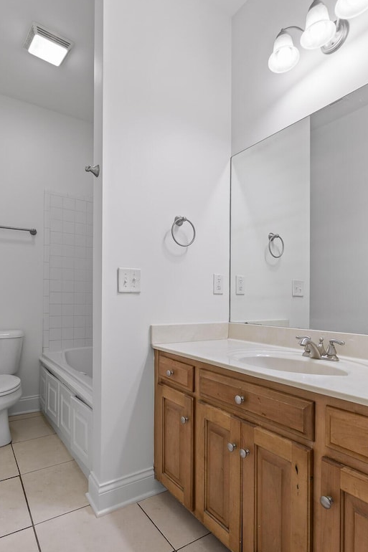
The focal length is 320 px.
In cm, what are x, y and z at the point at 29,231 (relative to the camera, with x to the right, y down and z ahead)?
(-132, -37, 275)

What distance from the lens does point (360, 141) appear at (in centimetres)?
141

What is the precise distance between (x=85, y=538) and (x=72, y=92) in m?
3.00

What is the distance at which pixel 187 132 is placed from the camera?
6.04ft

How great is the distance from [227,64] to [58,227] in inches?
72.2

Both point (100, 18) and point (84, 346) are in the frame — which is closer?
point (100, 18)

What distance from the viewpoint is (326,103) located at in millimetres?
1530

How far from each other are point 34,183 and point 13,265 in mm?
738

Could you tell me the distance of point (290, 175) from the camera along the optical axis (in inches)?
67.8

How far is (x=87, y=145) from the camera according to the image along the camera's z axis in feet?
10.3

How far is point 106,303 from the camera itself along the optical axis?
1484 mm

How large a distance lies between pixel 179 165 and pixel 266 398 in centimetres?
128

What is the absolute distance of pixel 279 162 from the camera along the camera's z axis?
1.78 metres

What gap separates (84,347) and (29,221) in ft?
3.91

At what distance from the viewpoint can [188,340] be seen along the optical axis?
172 centimetres

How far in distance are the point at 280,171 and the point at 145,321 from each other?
1.07 m

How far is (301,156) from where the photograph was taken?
1.65m

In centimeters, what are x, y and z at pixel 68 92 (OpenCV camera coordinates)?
(-94, -147, 272)

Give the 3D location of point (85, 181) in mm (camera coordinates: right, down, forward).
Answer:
(-935, -874, 3102)

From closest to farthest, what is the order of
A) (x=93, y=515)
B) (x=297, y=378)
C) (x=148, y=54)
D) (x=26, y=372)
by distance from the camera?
(x=297, y=378) < (x=93, y=515) < (x=148, y=54) < (x=26, y=372)

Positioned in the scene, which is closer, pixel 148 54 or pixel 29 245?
pixel 148 54

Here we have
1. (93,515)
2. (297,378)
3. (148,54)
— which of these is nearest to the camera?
(297,378)

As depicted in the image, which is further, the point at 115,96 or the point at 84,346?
the point at 84,346
